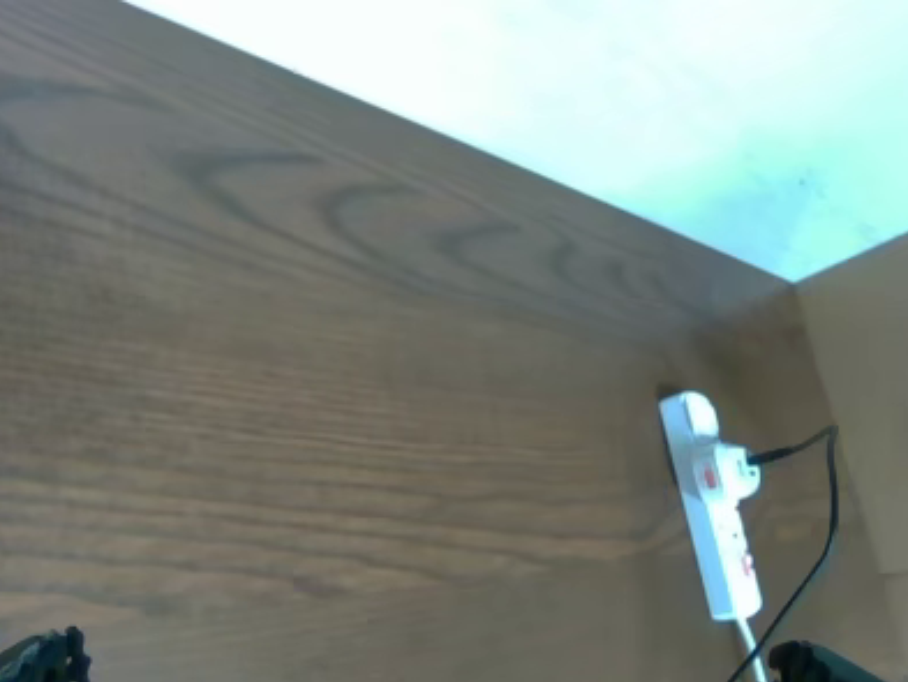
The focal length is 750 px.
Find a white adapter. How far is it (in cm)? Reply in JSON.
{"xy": [715, 472], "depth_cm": 66.0}
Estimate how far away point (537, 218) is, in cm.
67.3
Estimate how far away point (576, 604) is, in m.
0.551
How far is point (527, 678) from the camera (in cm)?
49.5
